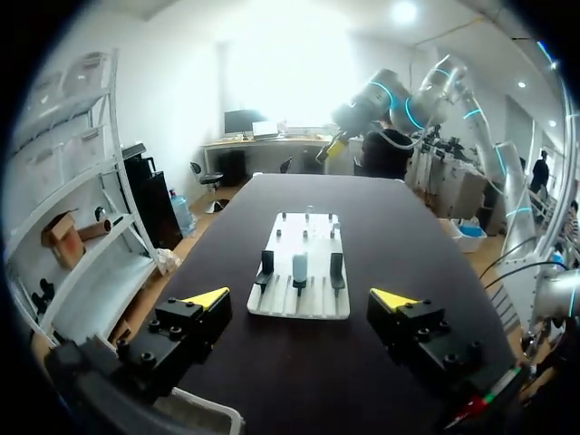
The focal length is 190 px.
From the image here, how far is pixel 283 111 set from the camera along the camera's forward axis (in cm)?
255.0

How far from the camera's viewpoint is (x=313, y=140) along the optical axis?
2004mm

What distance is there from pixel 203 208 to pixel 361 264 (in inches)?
88.51

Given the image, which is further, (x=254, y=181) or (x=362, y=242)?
(x=254, y=181)

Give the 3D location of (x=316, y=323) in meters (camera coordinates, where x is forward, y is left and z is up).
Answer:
(0.248, -0.026, -0.148)

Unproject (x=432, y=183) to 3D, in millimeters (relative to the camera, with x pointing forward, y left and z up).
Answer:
(1812, -1579, 452)

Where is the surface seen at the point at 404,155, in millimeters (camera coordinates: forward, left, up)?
(1417, -931, 583)

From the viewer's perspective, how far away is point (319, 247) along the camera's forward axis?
389 mm

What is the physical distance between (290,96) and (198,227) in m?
2.23

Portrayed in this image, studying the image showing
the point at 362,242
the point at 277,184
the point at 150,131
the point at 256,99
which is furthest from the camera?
the point at 256,99

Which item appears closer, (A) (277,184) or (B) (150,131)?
(A) (277,184)

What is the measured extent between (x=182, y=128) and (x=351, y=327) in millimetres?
2528

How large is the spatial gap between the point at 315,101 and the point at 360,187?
2362mm

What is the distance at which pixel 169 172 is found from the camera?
177.6cm

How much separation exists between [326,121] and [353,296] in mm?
2502

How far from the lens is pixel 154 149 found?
147.0 centimetres

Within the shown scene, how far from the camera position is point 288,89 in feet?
7.69

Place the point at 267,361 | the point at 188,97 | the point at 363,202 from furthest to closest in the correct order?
the point at 188,97 > the point at 363,202 > the point at 267,361

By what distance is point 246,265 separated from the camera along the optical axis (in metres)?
0.35

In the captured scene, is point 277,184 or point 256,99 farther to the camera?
point 256,99

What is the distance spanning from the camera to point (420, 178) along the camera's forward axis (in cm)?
212.4

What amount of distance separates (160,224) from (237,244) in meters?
1.46

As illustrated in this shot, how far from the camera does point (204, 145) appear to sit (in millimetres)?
2170
